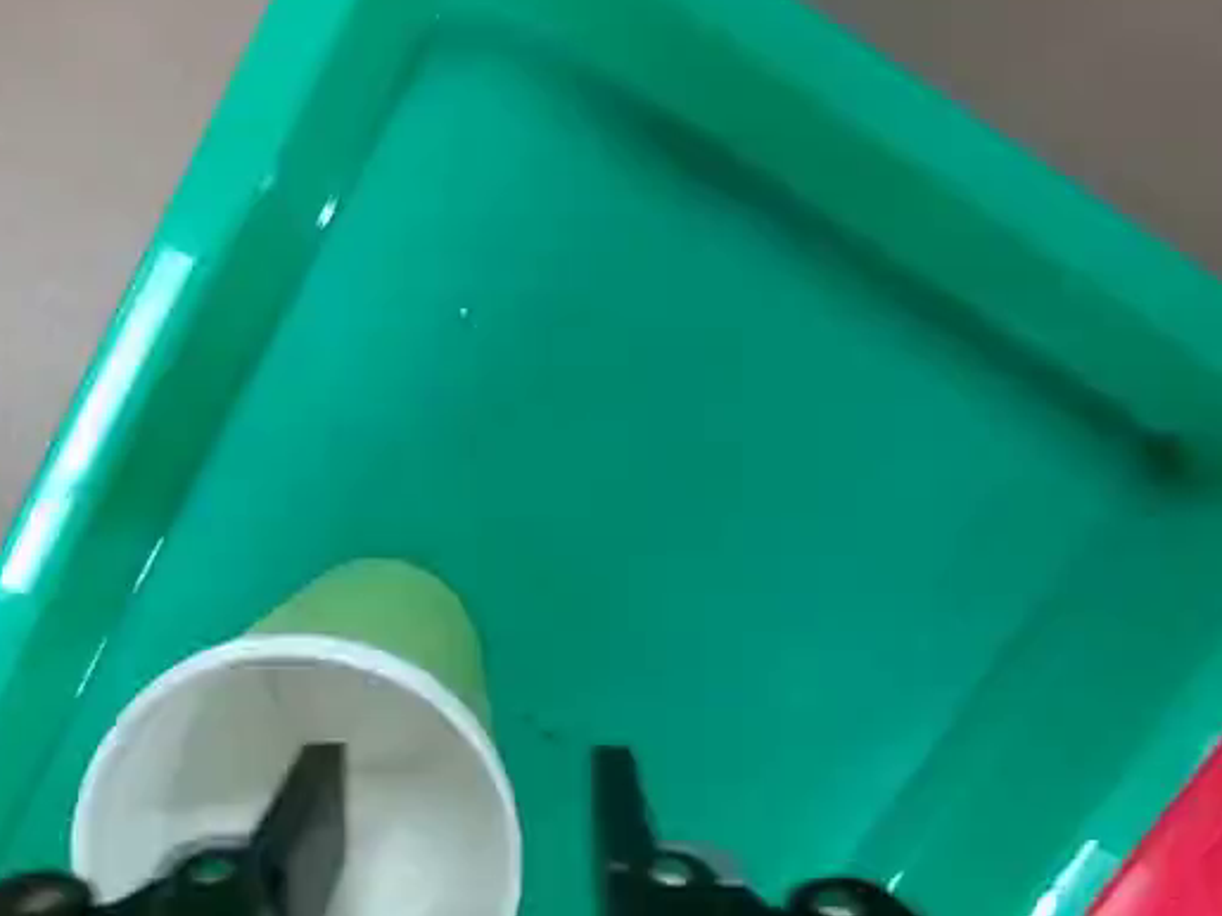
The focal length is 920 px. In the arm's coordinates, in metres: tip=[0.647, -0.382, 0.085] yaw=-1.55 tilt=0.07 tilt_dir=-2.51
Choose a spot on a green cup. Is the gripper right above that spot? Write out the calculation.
Green cup: pixel (416, 860)
Spot straight below the gripper: (470, 791)
Offset right in the image ≈ -0.010 m
Offset up in the image ≈ -0.018 m
Image right, in the arm's axes = (cos(yaw), sin(yaw)) = (cos(-1.55), sin(-1.55)) = (0.021, -1.000)
Image up, in the arm's axes = (-sin(yaw), cos(yaw)) = (1.000, 0.021)
Move = offset right × image right + offset up × image up = -0.010 × (0.021, -1.000) + (-0.018) × (1.000, 0.021) = (-0.018, 0.010) m
New position = tip + move = (0.647, -0.382) + (-0.018, 0.010) = (0.629, -0.372) m
Length of the move = √((-0.018)² + 0.010²) = 0.021 m
Lined up (within 0.02 m)? 0.021 ≥ 0.02, so no
